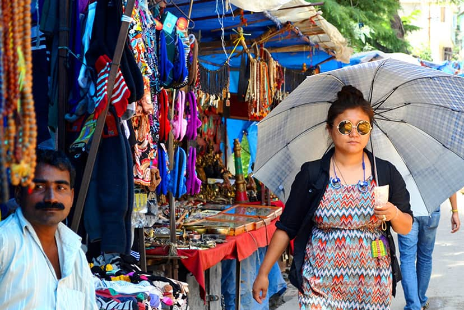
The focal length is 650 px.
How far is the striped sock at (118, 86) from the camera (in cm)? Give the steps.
Edges: (100, 55), (99, 115)
Real span: about 32.7 cm
Span in the image = sqrt((100 - 99)^2 + (115 - 55)^2) = 60 px
Distance = focal length * real span / span in the image = 650 * 32.7 / 60 = 354.3 cm
